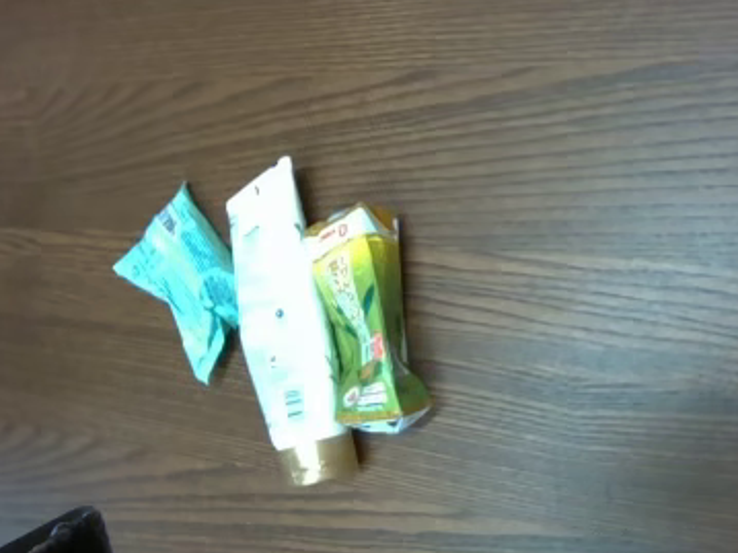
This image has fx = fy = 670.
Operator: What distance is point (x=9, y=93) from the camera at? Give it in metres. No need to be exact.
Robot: around 0.62 metres
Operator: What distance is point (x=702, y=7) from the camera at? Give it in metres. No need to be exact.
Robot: around 0.38 metres
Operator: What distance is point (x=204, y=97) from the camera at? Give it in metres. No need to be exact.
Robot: around 0.53 metres
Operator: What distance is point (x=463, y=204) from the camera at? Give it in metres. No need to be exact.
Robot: around 0.43 metres
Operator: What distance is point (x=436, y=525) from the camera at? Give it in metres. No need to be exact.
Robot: around 0.42 metres
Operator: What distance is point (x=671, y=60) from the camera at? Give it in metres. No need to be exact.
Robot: around 0.39 metres
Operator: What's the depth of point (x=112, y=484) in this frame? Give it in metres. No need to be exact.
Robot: around 0.53 metres
